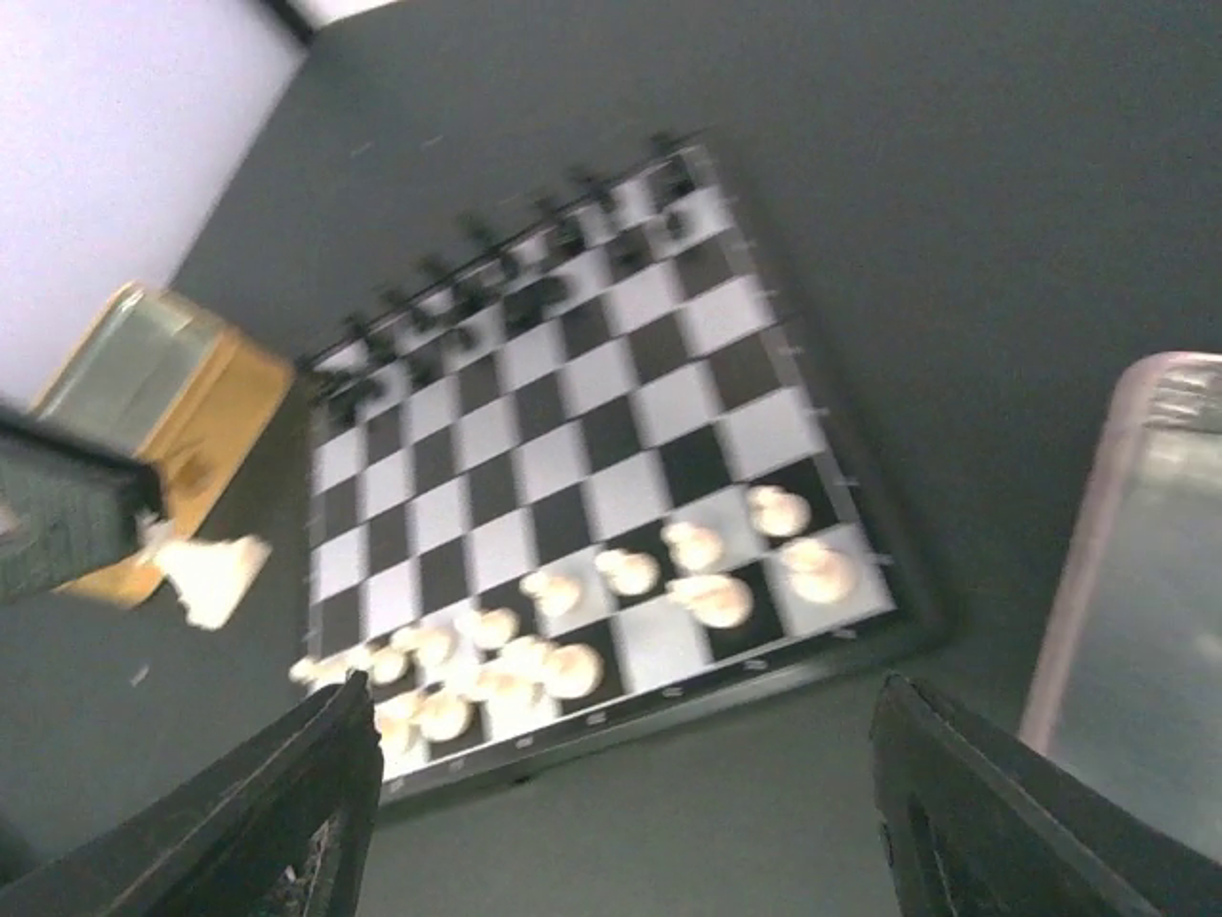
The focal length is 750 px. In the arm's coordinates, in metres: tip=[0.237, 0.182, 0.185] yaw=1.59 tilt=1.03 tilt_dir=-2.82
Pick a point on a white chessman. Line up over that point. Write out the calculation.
White chessman: pixel (778, 511)
Spot straight below the gripper: (872, 810)
Offset right in the picture ≈ -0.014 m
Offset up in the picture ≈ 0.097 m
Picture right, in the arm's axes = (cos(yaw), sin(yaw)) = (cos(1.59), sin(1.59)) = (-0.019, 1.000)
Picture up, in the arm's axes = (-sin(yaw), cos(yaw)) = (-1.000, -0.019)
Move = offset right × picture right + offset up × picture up = -0.014 × (-0.019, 1.000) + 0.097 × (-1.000, -0.019) = (-0.097, -0.016) m
New position = tip + move = (0.237, 0.182) + (-0.097, -0.016) = (0.140, 0.166) m
Distance to move = √((-0.097)² + (-0.016)²) = 0.098 m
Lined up already (within 0.02 m)? 0.098 ≥ 0.02, so no
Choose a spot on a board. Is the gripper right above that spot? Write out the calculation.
Board: pixel (663, 392)
Spot straight below the gripper: (872, 810)
Offset right in the picture ≈ -0.059 m
Offset up in the picture ≈ 0.165 m
Picture right, in the arm's axes = (cos(yaw), sin(yaw)) = (cos(1.59), sin(1.59)) = (-0.019, 1.000)
Picture up, in the arm's axes = (-sin(yaw), cos(yaw)) = (-1.000, -0.019)
Move = offset right × picture right + offset up × picture up = -0.059 × (-0.019, 1.000) + 0.165 × (-1.000, -0.019) = (-0.164, -0.062) m
New position = tip + move = (0.237, 0.182) + (-0.164, -0.062) = (0.073, 0.120) m
Distance to move = √((-0.164)² + (-0.062)²) = 0.175 m
Lined up (within 0.02 m)? 0.175 ≥ 0.02, so no
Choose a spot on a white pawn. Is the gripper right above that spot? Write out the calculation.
White pawn: pixel (697, 545)
Spot straight below the gripper: (872, 810)
Offset right in the picture ≈ -0.045 m
Offset up in the picture ≈ 0.090 m
Picture right, in the arm's axes = (cos(yaw), sin(yaw)) = (cos(1.59), sin(1.59)) = (-0.019, 1.000)
Picture up, in the arm's axes = (-sin(yaw), cos(yaw)) = (-1.000, -0.019)
Move = offset right × picture right + offset up × picture up = -0.045 × (-0.019, 1.000) + 0.090 × (-1.000, -0.019) = (-0.089, -0.047) m
New position = tip + move = (0.237, 0.182) + (-0.089, -0.047) = (0.148, 0.135) m
Distance to move = √((-0.089)² + (-0.047)²) = 0.101 m
Lined up (within 0.02 m)? 0.101 ≥ 0.02, so no
